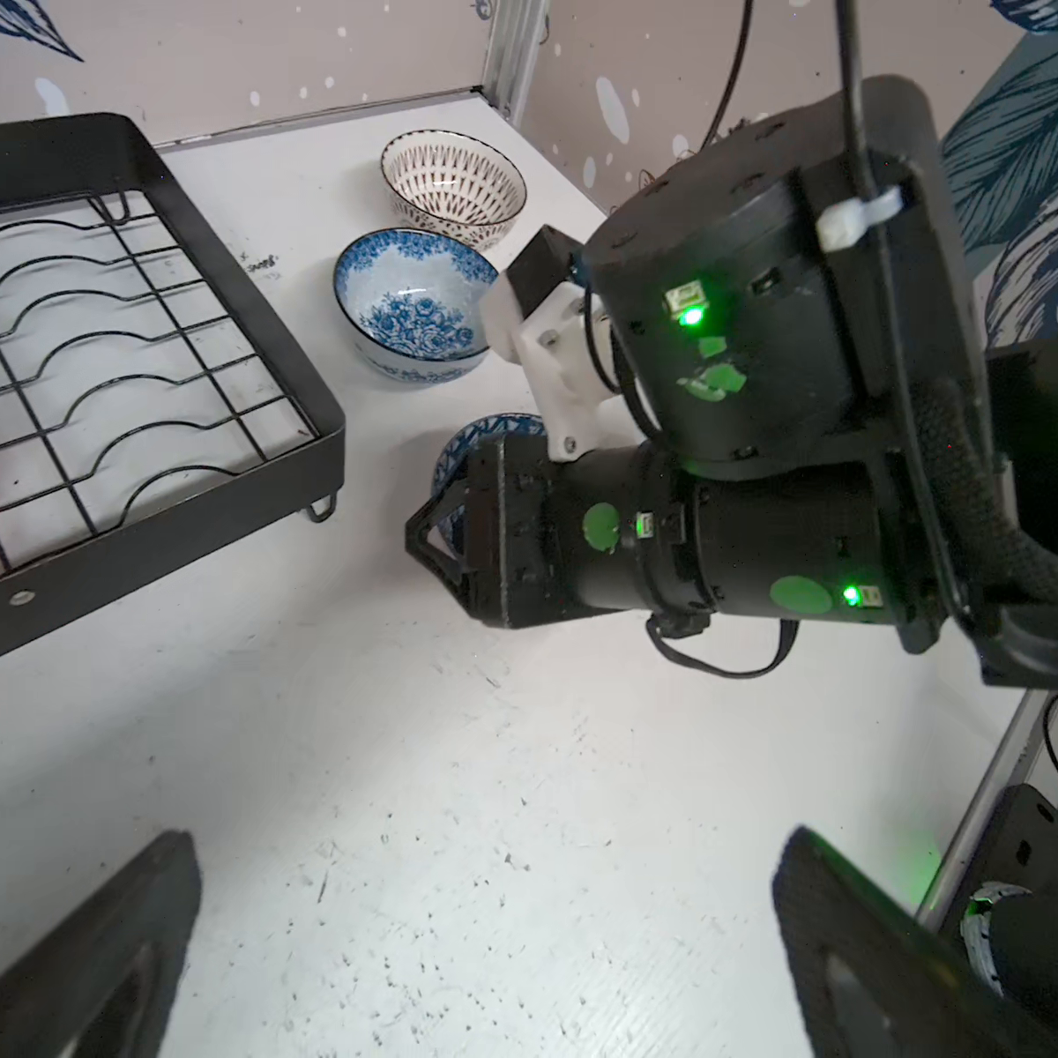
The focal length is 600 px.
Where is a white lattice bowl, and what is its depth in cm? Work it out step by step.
Position in the image: (459, 189)
Edges: (381, 156), (520, 211)
Apparent size = sqrt((520 - 381)**2 + (211 - 156)**2) = 149 px
Real size ~ 11.6 cm
Distance from the camera = focal length * real size / apparent size = 600 * 11.6 / 149 = 46.7 cm
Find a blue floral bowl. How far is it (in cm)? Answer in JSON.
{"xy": [412, 280], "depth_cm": 43.9}
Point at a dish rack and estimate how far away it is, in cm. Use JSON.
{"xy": [136, 402], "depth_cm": 34.2}
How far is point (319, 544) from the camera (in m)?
0.348
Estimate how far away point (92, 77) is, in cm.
46.3
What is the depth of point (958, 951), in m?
0.309
